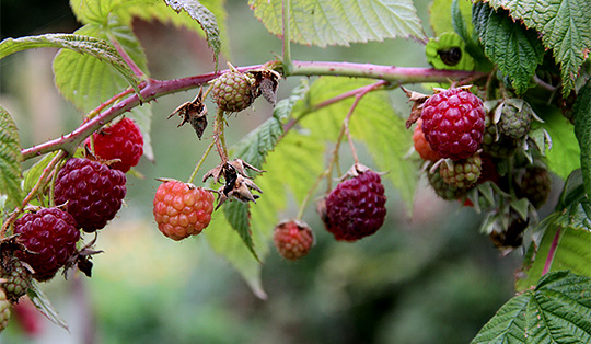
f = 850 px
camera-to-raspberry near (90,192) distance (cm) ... 24.1
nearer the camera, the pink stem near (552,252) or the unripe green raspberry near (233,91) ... unripe green raspberry
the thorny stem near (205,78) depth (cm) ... 25.3
